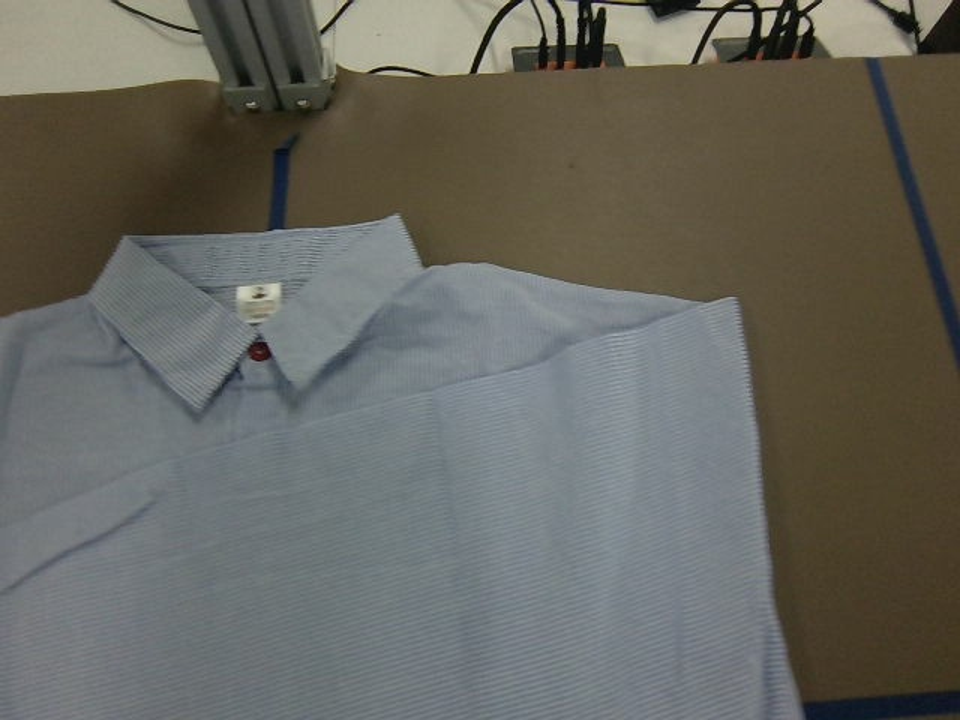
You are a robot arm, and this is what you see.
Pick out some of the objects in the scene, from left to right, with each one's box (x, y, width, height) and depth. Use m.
- light blue striped shirt: [0, 218, 801, 502]; 0.370 m
- gray power strip: [512, 44, 114, 28]; 0.590 m
- gray power strip: [711, 38, 120, 25]; 0.599 m

